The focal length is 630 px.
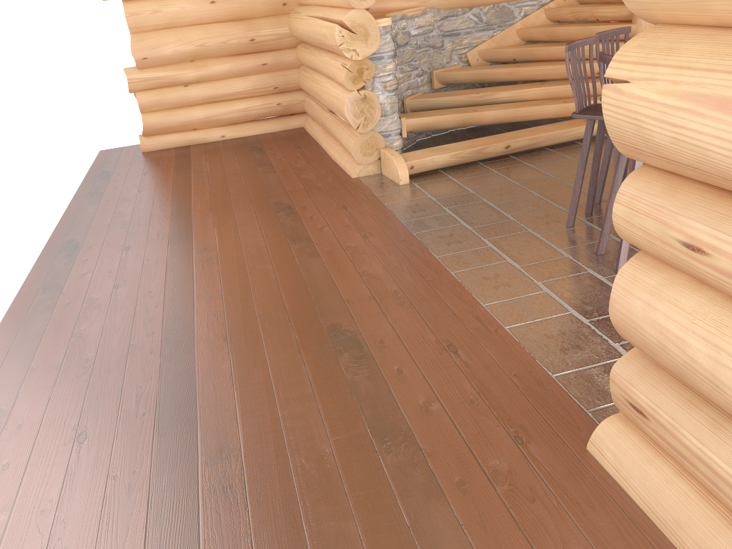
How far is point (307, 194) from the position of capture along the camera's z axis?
6320mm

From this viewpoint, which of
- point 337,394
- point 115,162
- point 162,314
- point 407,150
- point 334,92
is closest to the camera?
point 337,394

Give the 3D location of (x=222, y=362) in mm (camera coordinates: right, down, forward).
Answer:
(-811, 500, 3589)

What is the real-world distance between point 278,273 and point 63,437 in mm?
1914

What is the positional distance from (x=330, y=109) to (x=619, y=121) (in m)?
5.52

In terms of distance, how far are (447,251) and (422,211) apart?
0.94m

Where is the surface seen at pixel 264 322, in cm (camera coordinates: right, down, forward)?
(-64, 30, 397)

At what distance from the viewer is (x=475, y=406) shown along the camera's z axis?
299 centimetres

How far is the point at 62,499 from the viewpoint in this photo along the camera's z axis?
272 cm

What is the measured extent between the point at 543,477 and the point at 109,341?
275cm

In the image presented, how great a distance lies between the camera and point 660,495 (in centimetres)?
227

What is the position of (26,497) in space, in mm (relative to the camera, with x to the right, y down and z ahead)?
(-1476, 970, 2753)

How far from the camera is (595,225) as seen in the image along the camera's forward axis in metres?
4.79

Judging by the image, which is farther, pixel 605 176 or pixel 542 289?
pixel 605 176

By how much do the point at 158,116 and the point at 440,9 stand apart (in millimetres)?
4103

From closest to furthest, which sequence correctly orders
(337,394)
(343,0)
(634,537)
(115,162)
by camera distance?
1. (634,537)
2. (337,394)
3. (343,0)
4. (115,162)

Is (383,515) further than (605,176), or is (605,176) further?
(605,176)

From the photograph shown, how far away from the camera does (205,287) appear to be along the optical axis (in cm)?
455

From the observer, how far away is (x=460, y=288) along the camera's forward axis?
4.10 m

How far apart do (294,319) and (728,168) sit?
273 centimetres

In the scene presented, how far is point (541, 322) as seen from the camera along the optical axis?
3602 mm

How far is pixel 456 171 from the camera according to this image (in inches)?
254

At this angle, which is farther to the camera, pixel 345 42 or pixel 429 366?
pixel 345 42
